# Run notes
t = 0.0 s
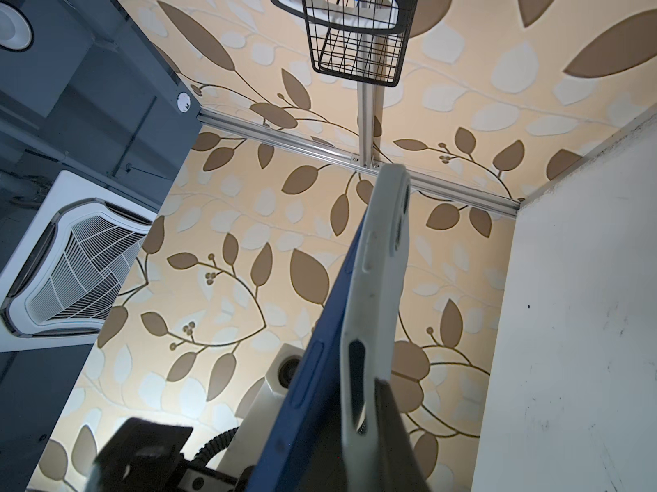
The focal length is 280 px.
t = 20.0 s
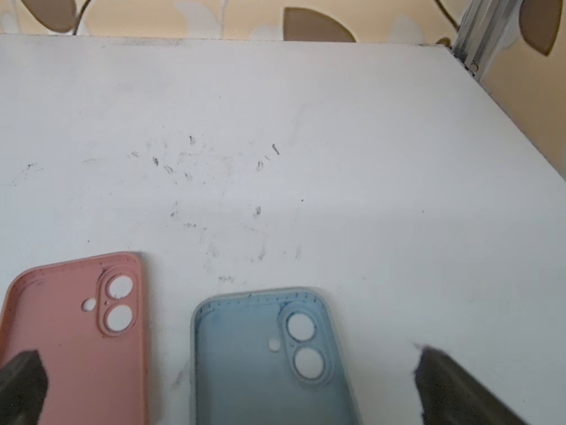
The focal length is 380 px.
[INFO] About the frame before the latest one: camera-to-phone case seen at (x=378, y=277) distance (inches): 3.3
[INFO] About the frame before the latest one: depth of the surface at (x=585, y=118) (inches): 15.9
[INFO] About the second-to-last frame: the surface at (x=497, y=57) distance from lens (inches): 15.0
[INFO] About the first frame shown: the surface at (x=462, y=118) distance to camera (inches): 19.9
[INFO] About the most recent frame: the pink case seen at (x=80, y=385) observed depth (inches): 7.0
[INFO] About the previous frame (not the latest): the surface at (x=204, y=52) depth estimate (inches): 24.7
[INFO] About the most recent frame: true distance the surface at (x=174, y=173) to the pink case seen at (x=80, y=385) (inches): 5.9
